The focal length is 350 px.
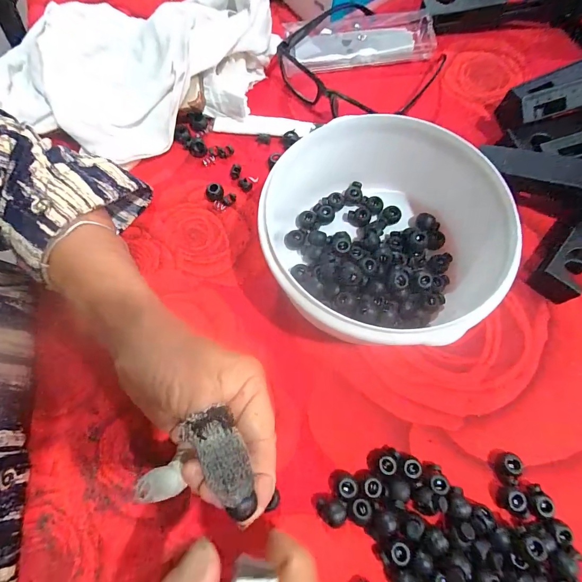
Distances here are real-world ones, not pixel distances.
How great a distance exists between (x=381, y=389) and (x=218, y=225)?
0.192 meters

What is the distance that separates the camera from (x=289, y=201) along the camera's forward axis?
286mm

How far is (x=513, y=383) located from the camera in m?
0.261

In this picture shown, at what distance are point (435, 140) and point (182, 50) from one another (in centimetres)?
22.7

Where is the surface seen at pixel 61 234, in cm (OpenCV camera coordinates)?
(-15.4, -3.8, 23.1)

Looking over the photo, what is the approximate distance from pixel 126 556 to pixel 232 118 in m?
0.356

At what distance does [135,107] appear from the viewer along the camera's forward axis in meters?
0.308

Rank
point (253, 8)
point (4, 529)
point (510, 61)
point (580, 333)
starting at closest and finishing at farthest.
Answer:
point (4, 529) < point (580, 333) < point (253, 8) < point (510, 61)

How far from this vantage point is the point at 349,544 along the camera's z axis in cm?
22.1

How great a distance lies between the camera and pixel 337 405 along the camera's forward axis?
25.5 cm

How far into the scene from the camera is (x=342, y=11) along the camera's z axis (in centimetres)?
36.7

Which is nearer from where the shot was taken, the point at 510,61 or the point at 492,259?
the point at 492,259

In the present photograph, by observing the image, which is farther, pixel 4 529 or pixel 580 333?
pixel 580 333

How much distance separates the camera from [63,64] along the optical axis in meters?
0.312

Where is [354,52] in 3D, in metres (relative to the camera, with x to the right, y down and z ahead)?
(0.066, -0.250, 0.362)

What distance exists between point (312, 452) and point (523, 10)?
505mm

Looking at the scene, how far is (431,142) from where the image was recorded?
253 millimetres

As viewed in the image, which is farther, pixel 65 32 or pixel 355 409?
pixel 65 32

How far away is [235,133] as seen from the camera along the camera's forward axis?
336 mm

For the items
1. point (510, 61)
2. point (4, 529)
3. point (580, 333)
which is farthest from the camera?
point (510, 61)

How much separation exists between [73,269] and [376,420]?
233mm

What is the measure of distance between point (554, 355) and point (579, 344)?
21mm

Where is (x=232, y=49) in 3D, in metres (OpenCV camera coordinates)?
(-0.055, -0.227, 0.325)
